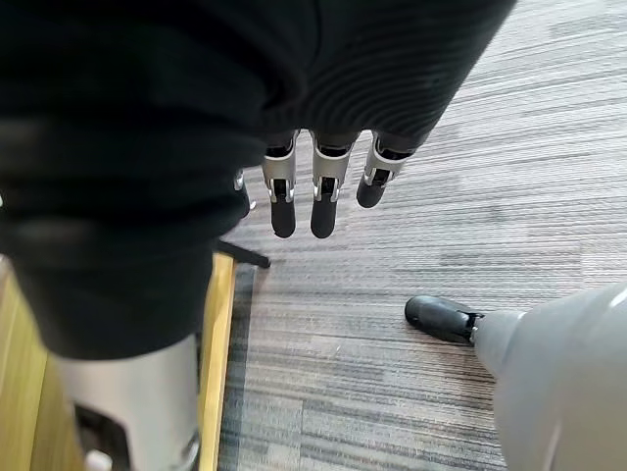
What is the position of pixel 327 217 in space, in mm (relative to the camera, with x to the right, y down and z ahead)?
(12, -15, 160)

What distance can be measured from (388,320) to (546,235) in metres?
0.289

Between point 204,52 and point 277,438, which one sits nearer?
point 204,52

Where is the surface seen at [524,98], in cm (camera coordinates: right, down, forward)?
(39.3, -26.4, 53.3)

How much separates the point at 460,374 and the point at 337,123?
53.8 cm

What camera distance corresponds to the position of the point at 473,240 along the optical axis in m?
0.517

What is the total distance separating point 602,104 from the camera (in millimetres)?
485

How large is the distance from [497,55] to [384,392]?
2.179 feet

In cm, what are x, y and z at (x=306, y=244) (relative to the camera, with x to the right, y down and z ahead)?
(0.1, -0.2, 63.9)

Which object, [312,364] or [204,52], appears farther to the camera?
[312,364]

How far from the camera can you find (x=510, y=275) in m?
0.486

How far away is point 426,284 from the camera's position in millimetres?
532

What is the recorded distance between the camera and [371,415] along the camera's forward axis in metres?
0.522

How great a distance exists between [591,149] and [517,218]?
0.516 feet

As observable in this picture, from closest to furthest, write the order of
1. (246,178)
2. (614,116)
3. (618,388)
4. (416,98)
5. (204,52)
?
(204,52)
(416,98)
(618,388)
(614,116)
(246,178)

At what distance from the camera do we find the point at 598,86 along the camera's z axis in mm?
492

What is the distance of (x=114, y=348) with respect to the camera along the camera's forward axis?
0.046m

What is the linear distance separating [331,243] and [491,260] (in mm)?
285

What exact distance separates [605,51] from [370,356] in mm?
673

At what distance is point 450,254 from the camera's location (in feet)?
1.727

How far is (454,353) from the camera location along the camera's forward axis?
0.494 m

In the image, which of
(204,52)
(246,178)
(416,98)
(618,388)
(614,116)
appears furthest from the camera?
(246,178)

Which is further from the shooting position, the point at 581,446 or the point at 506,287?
the point at 506,287
